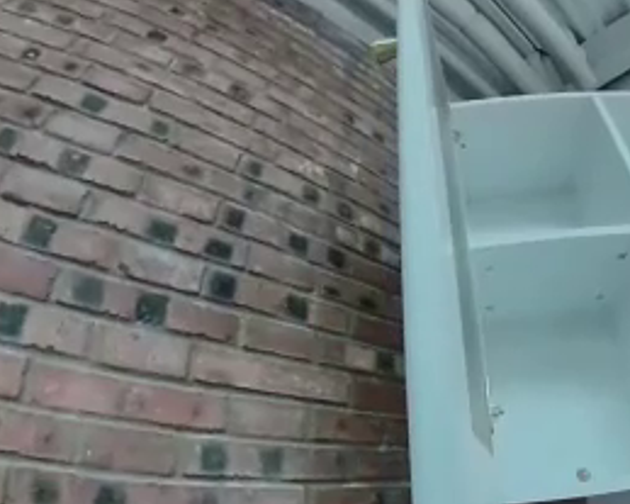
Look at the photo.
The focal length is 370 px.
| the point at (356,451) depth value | 51.6 centimeters |
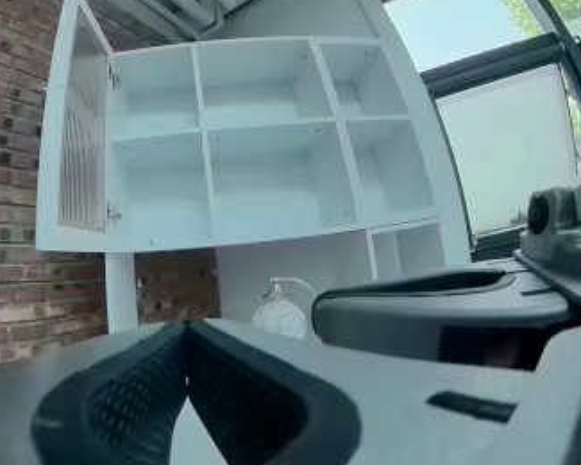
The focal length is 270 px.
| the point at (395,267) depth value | 109.4 centimeters |
